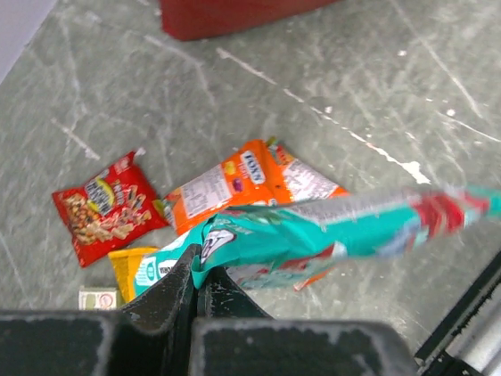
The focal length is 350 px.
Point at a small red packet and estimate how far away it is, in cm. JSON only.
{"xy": [108, 212], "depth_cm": 46.6}
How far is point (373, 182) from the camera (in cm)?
42.7
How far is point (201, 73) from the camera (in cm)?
48.5
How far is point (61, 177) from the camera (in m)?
0.52
